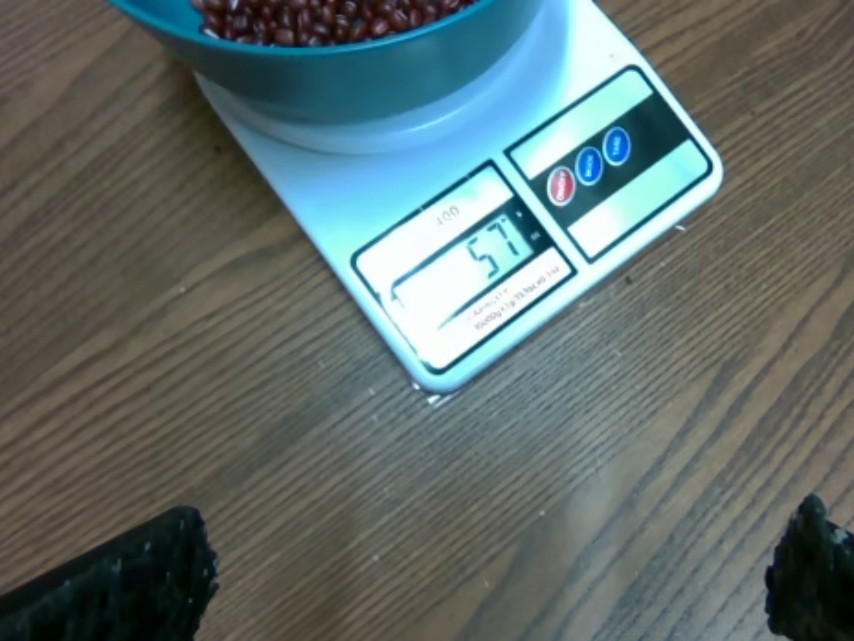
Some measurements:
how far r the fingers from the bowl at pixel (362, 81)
~13.2 cm
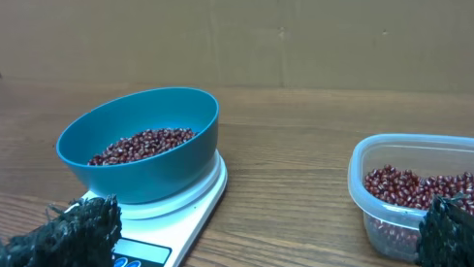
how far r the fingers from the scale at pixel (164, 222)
~25.7 cm
